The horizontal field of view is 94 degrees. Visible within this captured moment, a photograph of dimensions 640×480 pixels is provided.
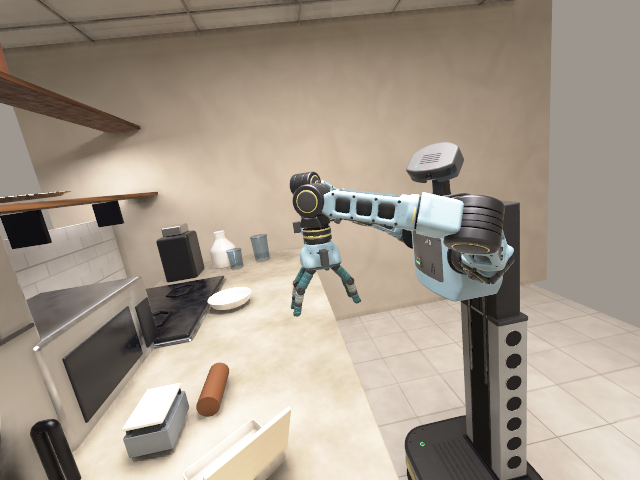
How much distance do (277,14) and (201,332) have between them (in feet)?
7.87

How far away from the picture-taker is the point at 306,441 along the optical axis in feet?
2.04

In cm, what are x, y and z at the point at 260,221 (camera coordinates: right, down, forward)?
(-54.4, -16.9, 270.6)

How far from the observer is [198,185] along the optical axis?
2578 millimetres

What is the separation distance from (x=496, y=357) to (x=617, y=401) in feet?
4.40

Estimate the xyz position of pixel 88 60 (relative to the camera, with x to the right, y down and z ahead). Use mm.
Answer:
(-1797, -1393, 2299)

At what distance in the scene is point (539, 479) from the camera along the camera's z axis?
1092mm

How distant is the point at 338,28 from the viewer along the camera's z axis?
8.134 feet

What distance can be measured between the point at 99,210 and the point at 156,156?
61.4 cm

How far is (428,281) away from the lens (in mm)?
987

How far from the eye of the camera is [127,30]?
221.7 cm

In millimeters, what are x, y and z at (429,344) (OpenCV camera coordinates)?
(885, 844, 2393)

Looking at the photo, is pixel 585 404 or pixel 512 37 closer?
pixel 585 404

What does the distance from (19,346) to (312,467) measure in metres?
0.63

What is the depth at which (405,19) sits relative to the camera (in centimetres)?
253.2

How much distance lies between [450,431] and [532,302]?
2.06 m

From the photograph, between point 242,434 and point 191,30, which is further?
point 191,30

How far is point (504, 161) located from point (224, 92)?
267.3 centimetres

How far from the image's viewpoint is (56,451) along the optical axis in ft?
1.90

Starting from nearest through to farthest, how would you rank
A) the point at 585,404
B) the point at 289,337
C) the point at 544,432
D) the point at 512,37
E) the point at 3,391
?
the point at 3,391
the point at 289,337
the point at 544,432
the point at 585,404
the point at 512,37

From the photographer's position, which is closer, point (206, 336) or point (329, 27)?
point (206, 336)

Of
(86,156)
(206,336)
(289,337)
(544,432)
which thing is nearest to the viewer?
(289,337)

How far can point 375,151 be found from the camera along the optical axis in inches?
106.92
